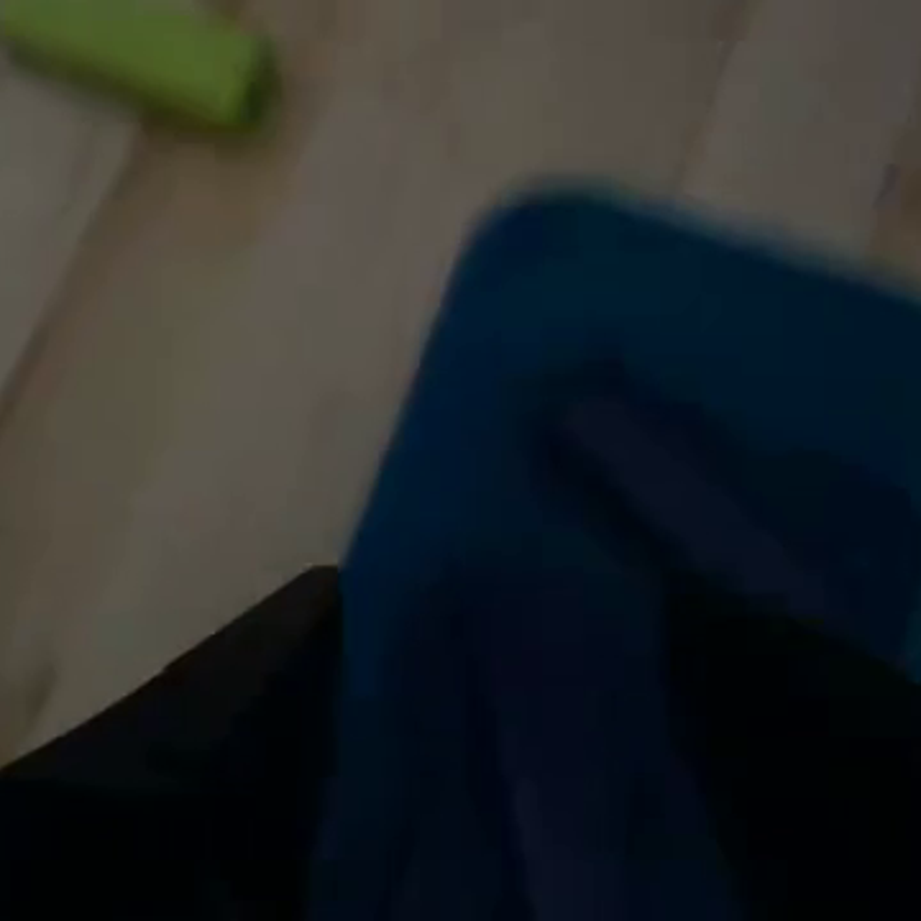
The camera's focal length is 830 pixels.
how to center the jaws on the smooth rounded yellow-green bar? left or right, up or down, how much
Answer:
left 0.080 metres, then up 0.084 metres
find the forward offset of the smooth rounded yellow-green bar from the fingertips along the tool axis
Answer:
roughly 0.133 metres
